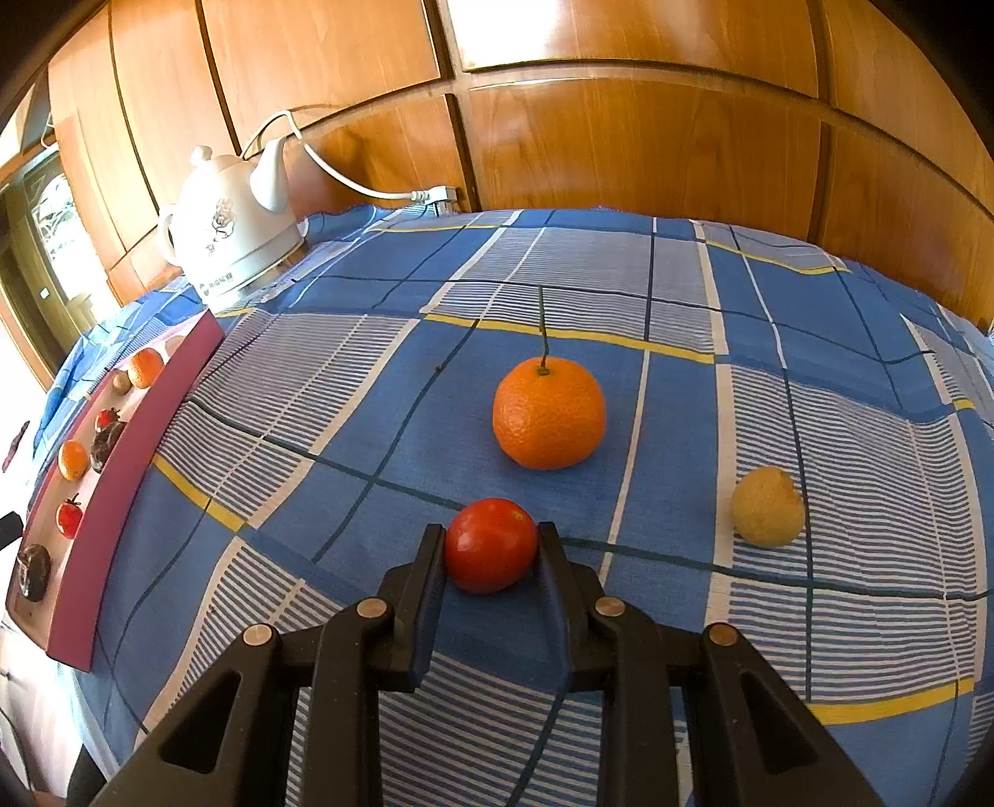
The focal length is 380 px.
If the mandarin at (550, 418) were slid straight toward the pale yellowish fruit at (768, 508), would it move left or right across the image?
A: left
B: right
B
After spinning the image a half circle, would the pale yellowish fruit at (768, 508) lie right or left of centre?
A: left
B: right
A
